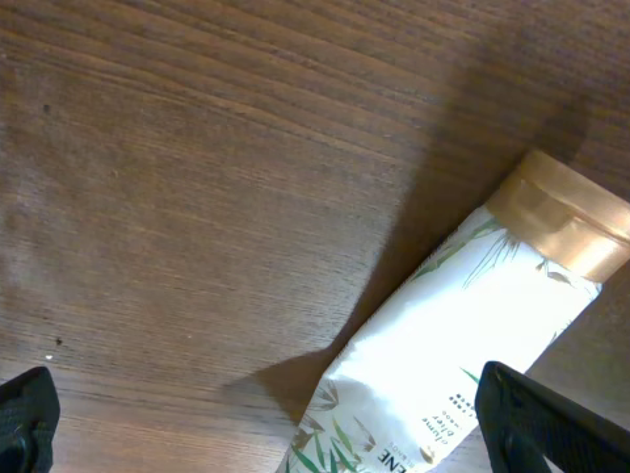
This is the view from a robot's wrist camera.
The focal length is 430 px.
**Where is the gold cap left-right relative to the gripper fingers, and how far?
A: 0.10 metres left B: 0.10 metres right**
B

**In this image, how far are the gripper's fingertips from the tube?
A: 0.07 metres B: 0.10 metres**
B

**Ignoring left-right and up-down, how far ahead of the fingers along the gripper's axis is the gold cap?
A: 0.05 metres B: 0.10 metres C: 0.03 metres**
A

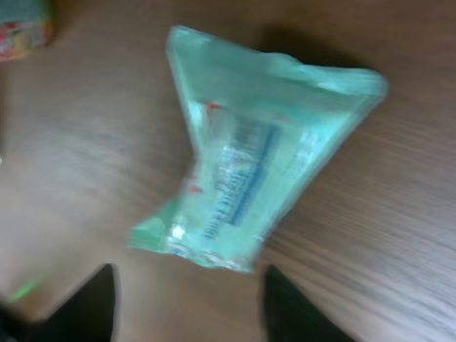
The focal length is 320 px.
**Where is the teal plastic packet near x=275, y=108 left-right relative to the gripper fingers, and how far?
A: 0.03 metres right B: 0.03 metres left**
A

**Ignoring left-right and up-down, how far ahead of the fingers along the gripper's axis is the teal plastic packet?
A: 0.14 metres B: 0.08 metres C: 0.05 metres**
C

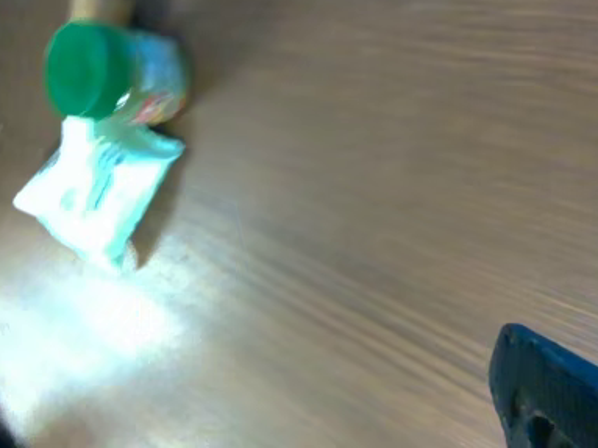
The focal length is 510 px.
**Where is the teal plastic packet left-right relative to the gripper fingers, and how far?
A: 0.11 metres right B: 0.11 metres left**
B

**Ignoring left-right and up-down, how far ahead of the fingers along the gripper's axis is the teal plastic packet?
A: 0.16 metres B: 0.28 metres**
B

